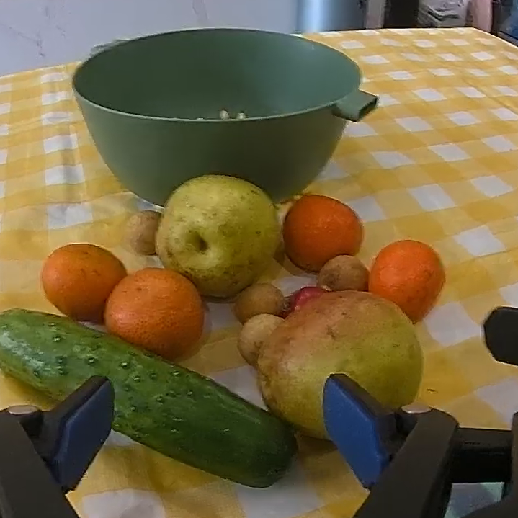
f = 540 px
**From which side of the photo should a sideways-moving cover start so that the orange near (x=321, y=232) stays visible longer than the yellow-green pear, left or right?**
left

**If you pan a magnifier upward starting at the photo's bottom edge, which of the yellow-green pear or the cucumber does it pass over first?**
the cucumber

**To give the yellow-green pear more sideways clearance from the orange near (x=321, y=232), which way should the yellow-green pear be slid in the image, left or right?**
left

